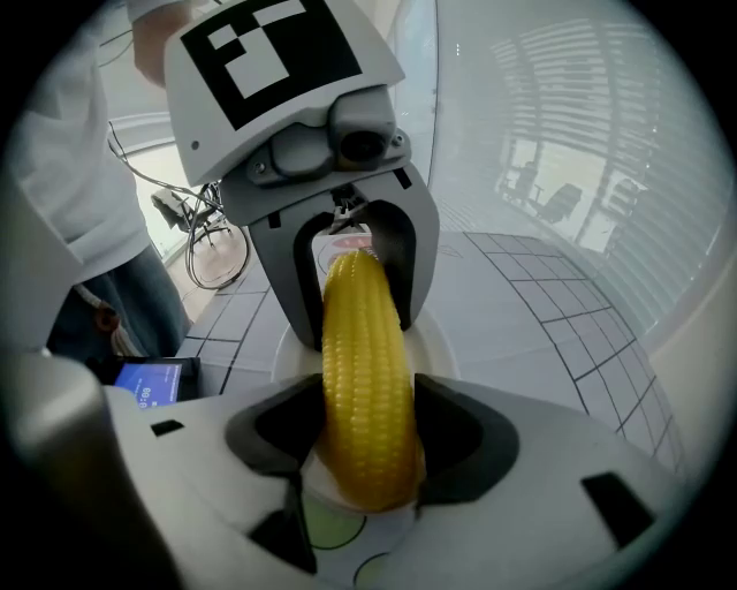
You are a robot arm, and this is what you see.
| range offset the point at (423, 235) behind the point at (362, 424) | 4 centimetres |
| range offset the point at (466, 327) behind the kernels seen at (366, 379) | 6 centimetres |
| range offset the point at (493, 167) behind the point at (285, 272) | 29 centimetres |
| the point at (424, 277) z-depth | 11 centimetres |
| range the point at (424, 277) to the kernels seen at (366, 379) | 7 centimetres |
| Euclidean distance the point at (285, 272) to the point at (434, 261) | 9 centimetres |
| estimated depth of the point at (434, 261) | 11 centimetres |
